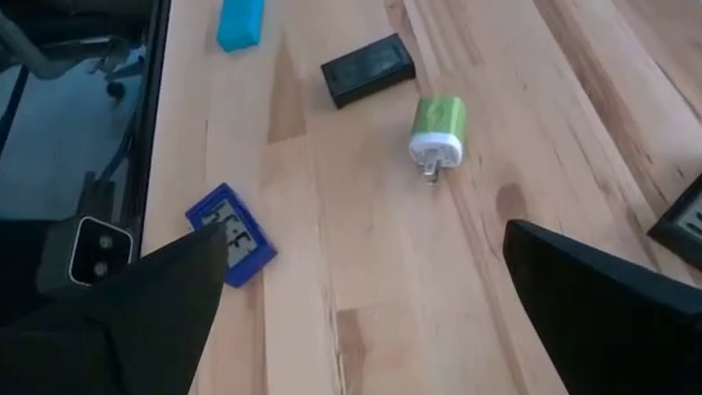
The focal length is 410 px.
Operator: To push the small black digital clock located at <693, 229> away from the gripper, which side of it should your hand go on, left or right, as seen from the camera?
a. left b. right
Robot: a
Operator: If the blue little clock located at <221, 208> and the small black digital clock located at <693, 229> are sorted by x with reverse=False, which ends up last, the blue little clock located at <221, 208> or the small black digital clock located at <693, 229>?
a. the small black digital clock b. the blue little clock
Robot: a
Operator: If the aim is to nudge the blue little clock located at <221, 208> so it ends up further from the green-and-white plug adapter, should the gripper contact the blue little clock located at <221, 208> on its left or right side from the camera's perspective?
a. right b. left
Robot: a
